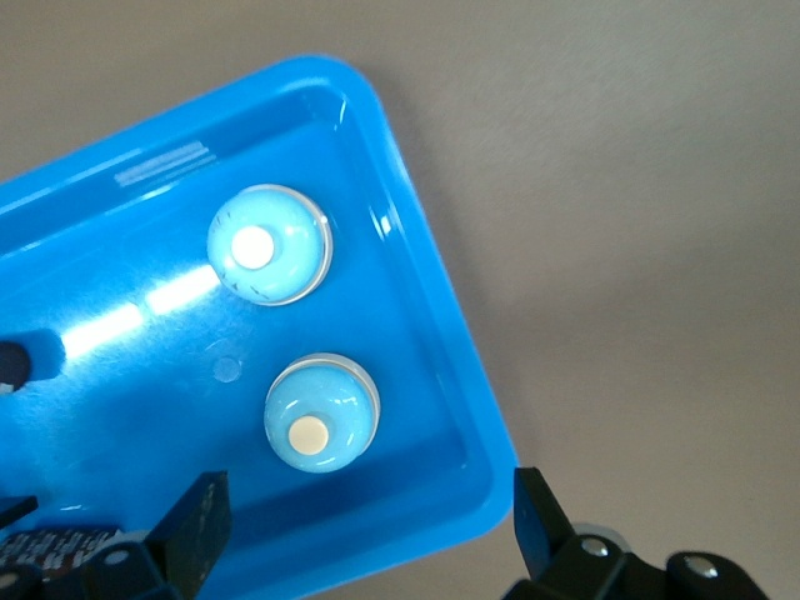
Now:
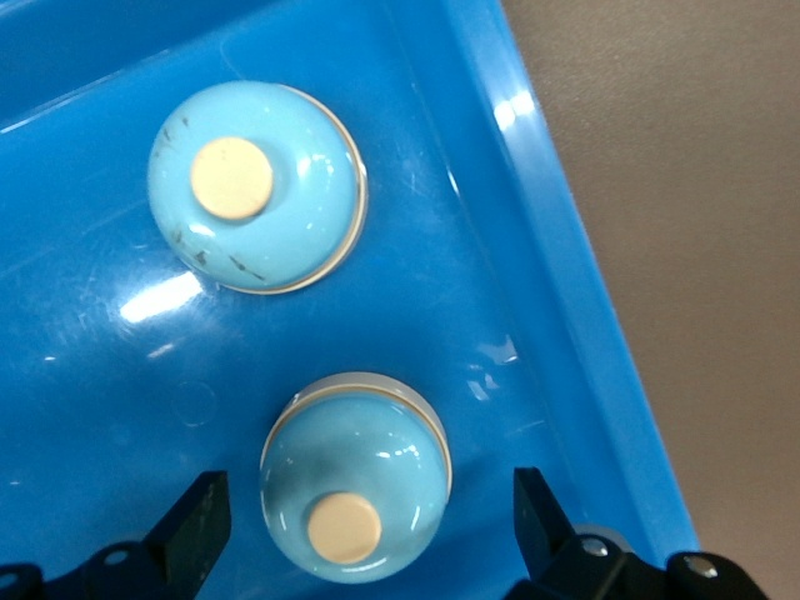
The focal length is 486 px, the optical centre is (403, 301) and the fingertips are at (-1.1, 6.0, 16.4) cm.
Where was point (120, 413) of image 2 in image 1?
[184, 374]
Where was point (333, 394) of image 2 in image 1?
[308, 364]
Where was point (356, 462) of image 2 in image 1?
[319, 401]
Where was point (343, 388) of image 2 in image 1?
[314, 361]
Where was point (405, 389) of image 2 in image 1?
[351, 363]
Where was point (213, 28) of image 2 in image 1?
[247, 149]
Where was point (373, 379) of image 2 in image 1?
[332, 357]
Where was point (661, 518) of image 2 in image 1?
[497, 448]
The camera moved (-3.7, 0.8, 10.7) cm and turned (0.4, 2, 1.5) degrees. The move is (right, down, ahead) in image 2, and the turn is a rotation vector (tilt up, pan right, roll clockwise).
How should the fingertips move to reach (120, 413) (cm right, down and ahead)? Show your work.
Match in image 1: (184, 374)
Lens distortion: small
Without the rotation = (184, 374) rotated by (-0.4, -2, -1.5) degrees = (165, 385)
Disparity in x = 165 - 120 = 45 px
Pixels from centre = 165 - 403 = -238 px
Depth = (focal length * move right - pixels from centre * move ahead) / disparity = (486 * (-3.7) - (-238) * 10.7) / 45 = (-1798.2 - (-2546.6)) / 45 = 748.4 / 45 = 16.6 cm
Right of the camera = (x - centre x) * depth / focal length = (120 - 403) * 16.6 / 486 = -9.7 cm
Down from the camera = (y - centre y) * depth / focal length = (413 - 301) * 16.6 / 486 = 3.8 cm
From the fingertips = (right, down, depth) - fingertips = (-9.7, 3.8, 16.6) - (-1.1, 6.0, 16.4) = (-8.6, -2.2, 0.2) cm
Would closing now pinch that exact spot? no
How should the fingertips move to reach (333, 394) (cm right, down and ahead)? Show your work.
Match in image 1: (308, 364)
Lens distortion: small
Without the rotation = (308, 364) rotated by (-0.4, -2, -1.5) degrees = (292, 371)
Disparity in x = 292 - 333 = -41 px
Pixels from centre = 292 - 403 = -111 px
Depth = (focal length * move right - pixels from centre * move ahead) / disparity = (486 * (-3.7) - (-111) * 10.7) / (-41) = (-1798.2 - (-1187.7)) / (-41) = -610.5 / (-41) = 14.9 cm
Right of the camera = (x - centre x) * depth / focal length = (333 - 403) * 14.9 / 486 = -2.1 cm
Down from the camera = (y - centre y) * depth / focal length = (394 - 301) * 14.9 / 486 = 2.9 cm
From the fingertips = (right, down, depth) - fingertips = (-2.1, 2.9, 14.9) - (-1.1, 6.0, 16.4) = (-1.0, -3.1, -1.5) cm
Would closing now pinch that exact spot? no
